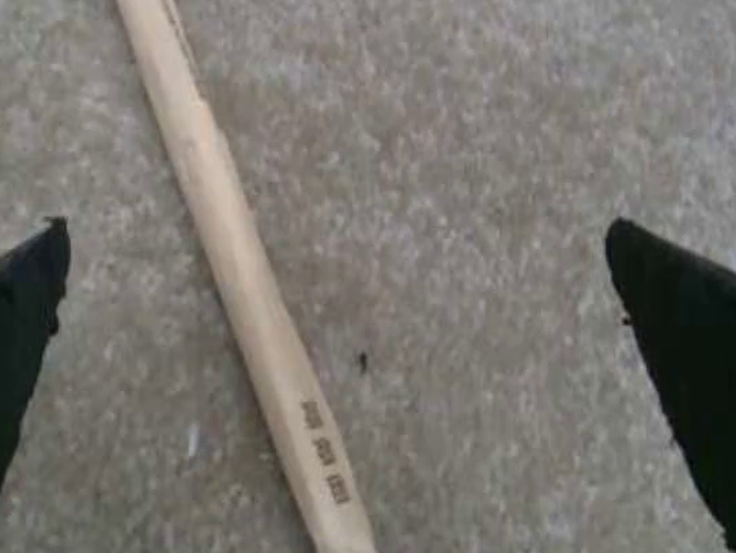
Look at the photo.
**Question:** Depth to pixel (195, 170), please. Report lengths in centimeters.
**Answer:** 18.4 centimeters.

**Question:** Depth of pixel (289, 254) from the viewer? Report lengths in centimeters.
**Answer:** 19.5 centimeters.

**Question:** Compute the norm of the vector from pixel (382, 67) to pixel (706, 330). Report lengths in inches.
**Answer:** 6.3 inches.

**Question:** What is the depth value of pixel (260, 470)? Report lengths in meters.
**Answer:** 0.168 meters.

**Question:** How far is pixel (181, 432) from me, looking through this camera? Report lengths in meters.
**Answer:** 0.166 meters.

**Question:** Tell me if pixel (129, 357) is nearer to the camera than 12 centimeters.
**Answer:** No.

